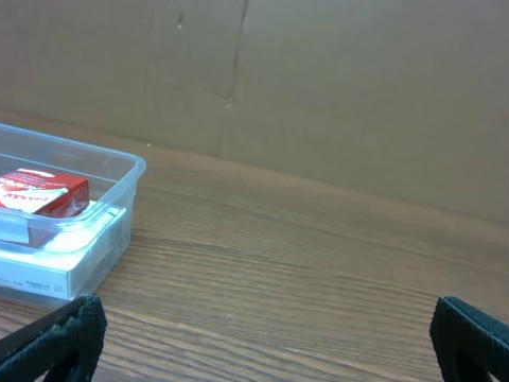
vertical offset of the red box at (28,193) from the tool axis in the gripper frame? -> 5.6 cm down.
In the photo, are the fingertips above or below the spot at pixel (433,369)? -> Above.
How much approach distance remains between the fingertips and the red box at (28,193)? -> About 19.7 cm.
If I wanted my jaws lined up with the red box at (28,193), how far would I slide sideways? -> 20.7 cm to the left.
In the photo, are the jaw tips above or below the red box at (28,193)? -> Below.
